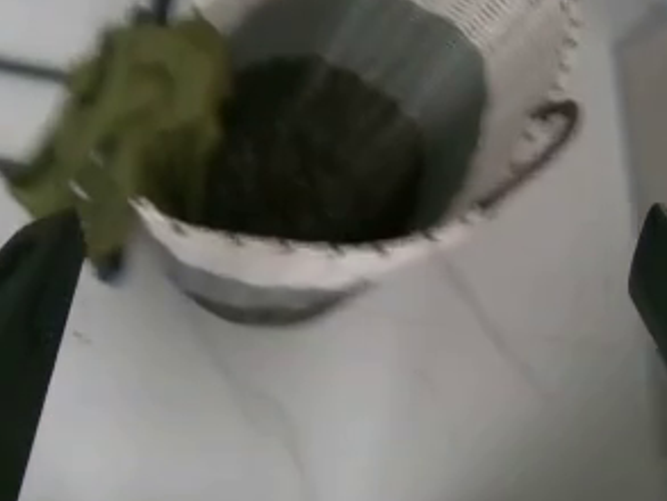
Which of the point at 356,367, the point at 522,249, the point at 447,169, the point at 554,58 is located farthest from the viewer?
the point at 522,249

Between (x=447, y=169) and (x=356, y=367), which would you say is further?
(x=356, y=367)

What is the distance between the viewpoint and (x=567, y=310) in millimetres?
1228

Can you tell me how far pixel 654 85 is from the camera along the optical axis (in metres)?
1.341

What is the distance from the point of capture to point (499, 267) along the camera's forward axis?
120.1cm

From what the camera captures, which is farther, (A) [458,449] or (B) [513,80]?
(A) [458,449]

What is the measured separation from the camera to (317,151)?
42.99 inches

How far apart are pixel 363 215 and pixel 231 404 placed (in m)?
0.326

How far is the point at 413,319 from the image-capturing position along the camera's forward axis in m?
1.118

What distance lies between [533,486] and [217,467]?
0.485 meters

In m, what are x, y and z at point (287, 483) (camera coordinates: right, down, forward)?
(-0.061, 0.312, 0.983)

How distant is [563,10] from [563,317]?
58.4cm

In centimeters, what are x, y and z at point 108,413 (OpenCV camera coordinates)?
(-28.8, 20.7, 92.6)

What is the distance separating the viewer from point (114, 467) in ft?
2.992

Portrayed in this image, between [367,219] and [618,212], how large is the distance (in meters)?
0.531

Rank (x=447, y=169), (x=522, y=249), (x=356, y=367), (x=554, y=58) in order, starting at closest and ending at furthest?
(x=554, y=58) < (x=447, y=169) < (x=356, y=367) < (x=522, y=249)

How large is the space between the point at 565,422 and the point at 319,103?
0.626m

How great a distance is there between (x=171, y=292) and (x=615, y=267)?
76.8 cm

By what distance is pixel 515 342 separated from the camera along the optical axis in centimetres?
117.3

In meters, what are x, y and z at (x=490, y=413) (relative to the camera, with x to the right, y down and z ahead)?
(0.237, 0.246, 1.123)

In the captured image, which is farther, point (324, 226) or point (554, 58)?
point (324, 226)

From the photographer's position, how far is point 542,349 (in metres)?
1.189

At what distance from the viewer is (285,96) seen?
103.7 cm
